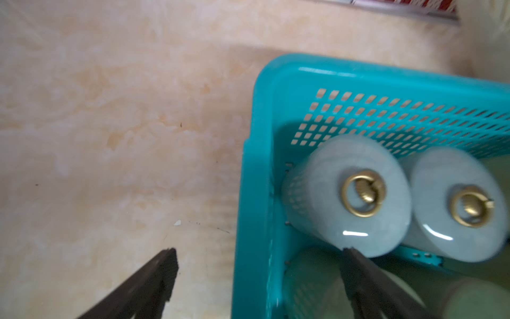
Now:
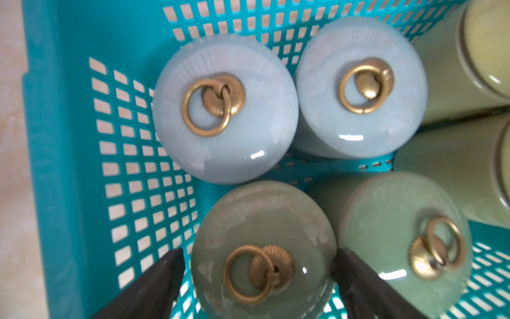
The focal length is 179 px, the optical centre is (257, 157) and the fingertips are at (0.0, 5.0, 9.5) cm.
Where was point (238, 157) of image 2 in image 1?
[372, 237]
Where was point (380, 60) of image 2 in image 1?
[483, 190]
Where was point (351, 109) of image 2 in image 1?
[457, 220]
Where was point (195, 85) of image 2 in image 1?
[356, 176]
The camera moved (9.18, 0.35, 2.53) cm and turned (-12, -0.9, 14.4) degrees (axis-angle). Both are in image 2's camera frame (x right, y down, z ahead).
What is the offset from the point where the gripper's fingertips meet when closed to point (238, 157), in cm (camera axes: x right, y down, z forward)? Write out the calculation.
Match in image 1: (372, 237)
Lens distortion: small
Without the rotation = (372, 237) rotated by (12, 0.9, -14.4) degrees = (381, 167)
Parallax in x = 381 - 238 = 143 px
Pixels from centre = 381 - 257 = 124 px
Depth = (focal length · move right - pixels from centre · move ahead) / parallax = (179 · 9.18 - 124 · 2.53) / 143 = (1643.22 - 313.72) / 143 = 1329.5 / 143 = 9.3 cm
Right of the camera = (x - centre x) · depth / focal length = (238 - 257) · 9.3 / 179 = -1.0 cm
Down from the camera = (y - centre y) · depth / focal length = (157 - 157) · 9.3 / 179 = 0.0 cm
Offset = (right, down, depth) - fingertips = (-1.0, 0.0, 9.3) - (0.0, 5.0, 9.5) = (-1.0, -5.0, -0.2) cm
If I closed now, would that point be between the fingertips? no
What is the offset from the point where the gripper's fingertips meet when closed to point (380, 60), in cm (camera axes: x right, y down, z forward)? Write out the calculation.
Match in image 1: (483, 190)
Lens distortion: small
Without the rotation = (483, 190) rotated by (12, 0.9, -14.4) degrees = (491, 93)
Parallax in x = 491 - 380 = 111 px
Pixels from centre = 491 - 257 = 234 px
Depth = (focal length · move right - pixels from centre · move ahead) / parallax = (179 · 9.18 - 234 · 2.53) / 111 = (1643.22 - 592.02) / 111 = 1051.2 / 111 = 9.5 cm
Right of the camera ≈ 6.5 cm
Down from the camera ≈ -4.8 cm
Offset = (right, down, depth) - fingertips = (6.5, -4.8, 9.5) - (0.0, 5.0, 9.5) = (6.5, -9.8, 0.0) cm
If I closed now, would that point be between the fingertips? no
